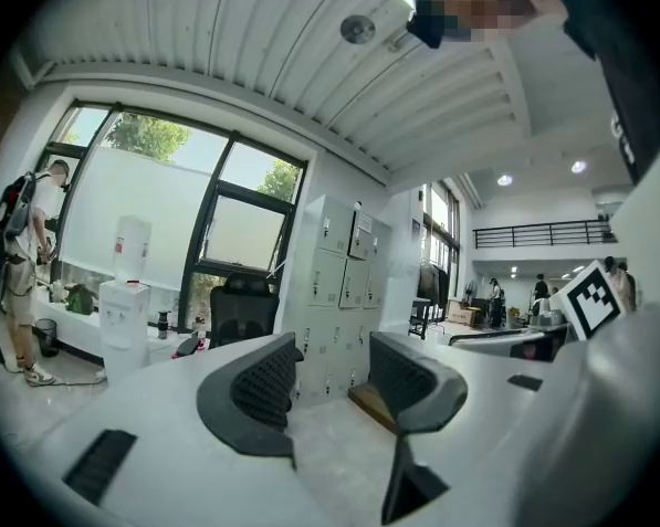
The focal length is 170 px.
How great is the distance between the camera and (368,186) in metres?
2.13

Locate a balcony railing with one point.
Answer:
(540,232)

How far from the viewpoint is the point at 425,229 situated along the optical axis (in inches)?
141.31

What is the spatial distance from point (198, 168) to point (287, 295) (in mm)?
1602

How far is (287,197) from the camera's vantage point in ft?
6.10

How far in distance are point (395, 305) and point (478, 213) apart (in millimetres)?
6661

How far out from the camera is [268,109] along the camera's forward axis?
1.24 meters

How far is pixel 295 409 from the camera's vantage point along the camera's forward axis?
44.83 inches

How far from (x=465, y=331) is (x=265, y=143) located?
16.926 ft

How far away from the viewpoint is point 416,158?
1.86 meters

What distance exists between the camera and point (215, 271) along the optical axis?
4.660 feet

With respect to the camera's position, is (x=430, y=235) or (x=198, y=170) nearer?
(x=198, y=170)

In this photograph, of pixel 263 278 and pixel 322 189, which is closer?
pixel 263 278

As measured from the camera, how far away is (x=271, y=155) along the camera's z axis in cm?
171.1

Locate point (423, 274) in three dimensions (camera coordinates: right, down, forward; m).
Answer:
(1.764, 0.220, 2.892)

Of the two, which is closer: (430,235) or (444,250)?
(430,235)

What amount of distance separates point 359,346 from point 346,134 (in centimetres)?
237.3

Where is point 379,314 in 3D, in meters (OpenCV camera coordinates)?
(0.504, 0.521, 1.629)
